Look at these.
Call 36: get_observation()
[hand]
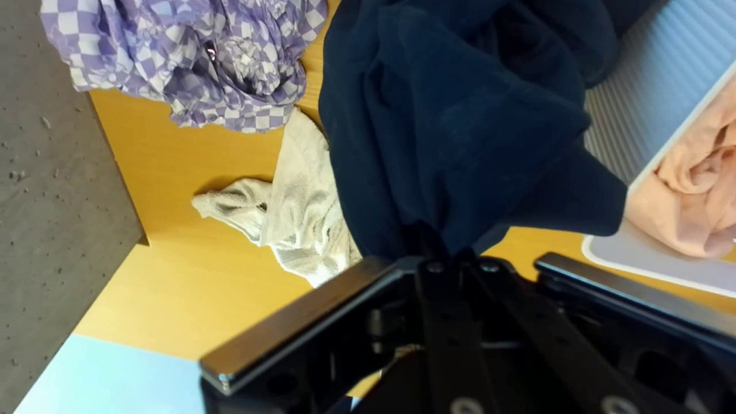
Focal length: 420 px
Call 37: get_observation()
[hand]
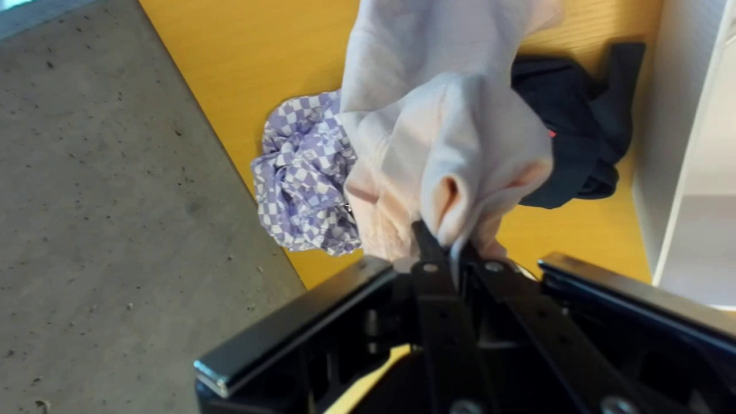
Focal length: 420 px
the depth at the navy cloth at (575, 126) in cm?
43.1
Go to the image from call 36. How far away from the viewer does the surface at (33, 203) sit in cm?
48.0
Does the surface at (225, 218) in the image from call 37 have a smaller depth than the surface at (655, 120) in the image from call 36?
No.
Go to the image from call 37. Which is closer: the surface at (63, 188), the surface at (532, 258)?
surface at (63, 188)
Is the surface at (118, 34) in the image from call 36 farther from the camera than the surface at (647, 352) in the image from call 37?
Yes.
